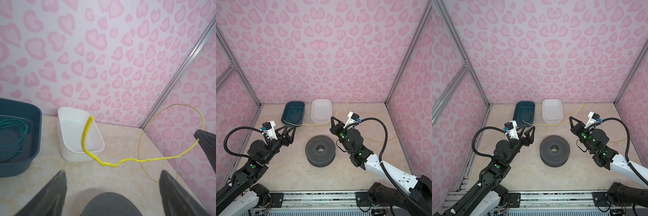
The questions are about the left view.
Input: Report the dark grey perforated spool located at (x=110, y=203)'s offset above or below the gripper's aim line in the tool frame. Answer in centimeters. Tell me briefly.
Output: That's 25.5 centimeters down, gripper frame.
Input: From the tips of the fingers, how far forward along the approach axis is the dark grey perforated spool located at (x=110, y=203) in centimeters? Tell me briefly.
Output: Still 11.2 centimeters.
